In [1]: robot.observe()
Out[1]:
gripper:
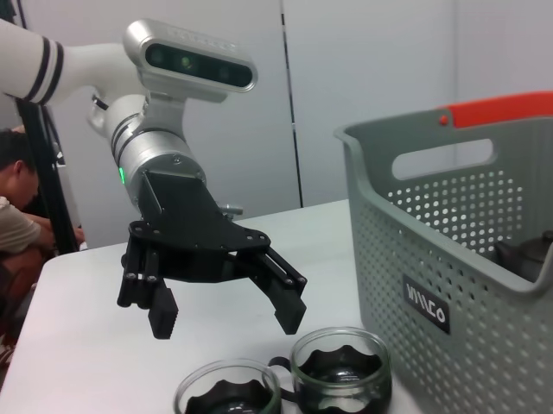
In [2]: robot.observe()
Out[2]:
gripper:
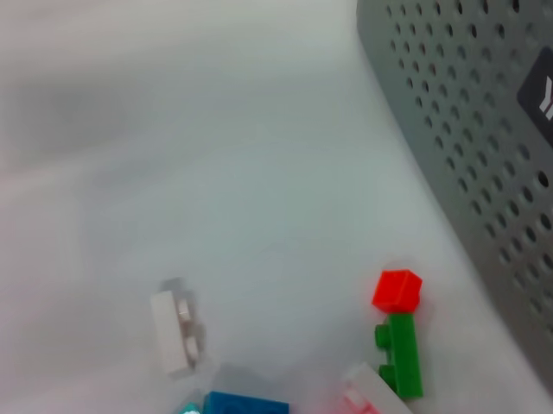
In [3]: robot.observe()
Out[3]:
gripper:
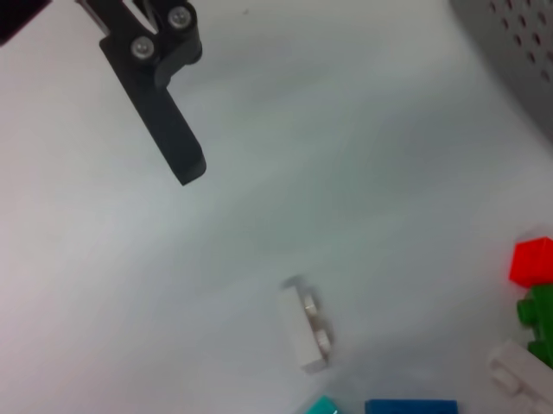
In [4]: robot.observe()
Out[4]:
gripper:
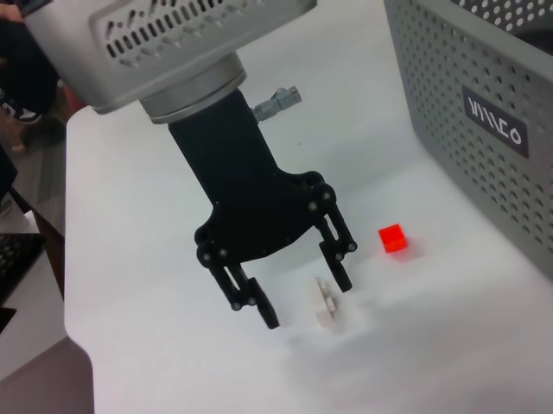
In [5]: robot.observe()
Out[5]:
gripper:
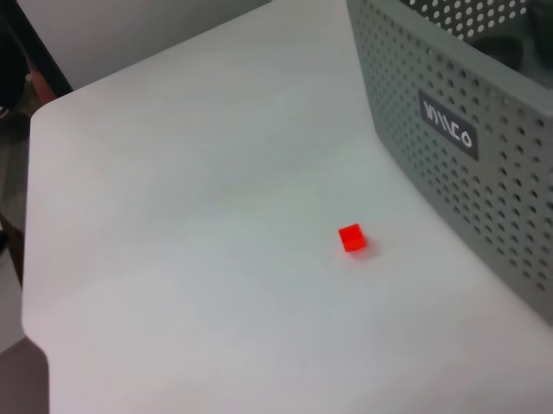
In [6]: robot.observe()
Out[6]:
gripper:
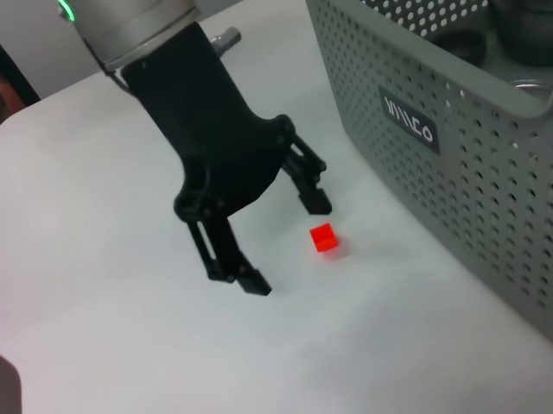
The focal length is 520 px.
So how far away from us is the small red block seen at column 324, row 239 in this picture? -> The z-distance from the camera to the small red block seen at column 324, row 239 is 0.37 m.
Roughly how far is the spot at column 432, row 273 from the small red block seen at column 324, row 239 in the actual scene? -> The real-world distance between the spot at column 432, row 273 and the small red block seen at column 324, row 239 is approximately 0.08 m.
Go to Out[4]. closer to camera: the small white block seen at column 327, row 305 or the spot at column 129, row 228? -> Of the two, the small white block seen at column 327, row 305 and the spot at column 129, row 228, the one nearest the camera is the small white block seen at column 327, row 305.
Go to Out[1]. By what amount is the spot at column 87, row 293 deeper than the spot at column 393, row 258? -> Seen from the camera, the spot at column 87, row 293 lies further off than the spot at column 393, row 258 by about 0.26 m.
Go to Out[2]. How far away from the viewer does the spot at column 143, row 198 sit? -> Along the camera's viewing axis, the spot at column 143, row 198 is 0.24 m out.
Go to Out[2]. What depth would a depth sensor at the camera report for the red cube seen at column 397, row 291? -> The estimated depth of the red cube seen at column 397, row 291 from the camera is 0.21 m.
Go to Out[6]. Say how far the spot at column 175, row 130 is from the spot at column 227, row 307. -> The distance separating the spot at column 175, row 130 and the spot at column 227, row 307 is roughly 0.16 m.
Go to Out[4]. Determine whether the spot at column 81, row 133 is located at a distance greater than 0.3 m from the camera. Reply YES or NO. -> YES
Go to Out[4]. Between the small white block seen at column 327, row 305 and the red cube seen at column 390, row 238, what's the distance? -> The real-world distance between the small white block seen at column 327, row 305 and the red cube seen at column 390, row 238 is approximately 0.07 m.
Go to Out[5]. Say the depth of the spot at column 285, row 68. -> The estimated depth of the spot at column 285, row 68 from the camera is 0.59 m.
